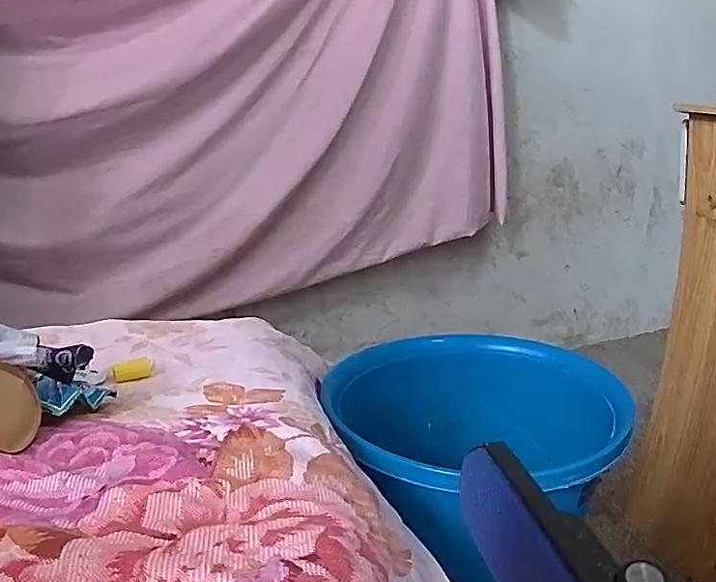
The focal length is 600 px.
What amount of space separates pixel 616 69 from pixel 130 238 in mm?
1421

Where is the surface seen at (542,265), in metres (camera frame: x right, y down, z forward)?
(0.524, -0.068, 1.614)

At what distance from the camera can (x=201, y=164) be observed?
1189mm

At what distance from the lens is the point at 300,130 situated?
123.3cm

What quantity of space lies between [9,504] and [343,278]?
121.1 centimetres

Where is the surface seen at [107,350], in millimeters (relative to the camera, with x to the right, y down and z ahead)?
(-207, 51, 462)

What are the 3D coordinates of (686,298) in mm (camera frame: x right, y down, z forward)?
(532, 13, 843)

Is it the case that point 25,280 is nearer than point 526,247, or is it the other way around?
point 25,280

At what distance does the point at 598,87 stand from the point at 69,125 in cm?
139.3

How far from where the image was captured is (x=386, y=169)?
50.96 inches

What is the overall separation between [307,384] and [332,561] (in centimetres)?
21.6

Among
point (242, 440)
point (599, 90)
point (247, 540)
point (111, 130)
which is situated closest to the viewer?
point (247, 540)

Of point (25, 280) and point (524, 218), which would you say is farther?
point (524, 218)

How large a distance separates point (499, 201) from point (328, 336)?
533 millimetres

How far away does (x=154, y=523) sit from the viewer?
23.5 cm

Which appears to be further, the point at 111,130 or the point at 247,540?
the point at 111,130

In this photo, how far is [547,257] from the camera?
5.291ft

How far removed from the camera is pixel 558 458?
531mm

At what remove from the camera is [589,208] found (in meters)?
1.625

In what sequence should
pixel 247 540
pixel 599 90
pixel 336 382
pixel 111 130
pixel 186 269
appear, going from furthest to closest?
pixel 599 90 → pixel 186 269 → pixel 111 130 → pixel 336 382 → pixel 247 540

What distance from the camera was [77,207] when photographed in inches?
43.74

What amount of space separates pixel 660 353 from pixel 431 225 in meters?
0.920

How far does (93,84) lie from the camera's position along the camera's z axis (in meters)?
1.066
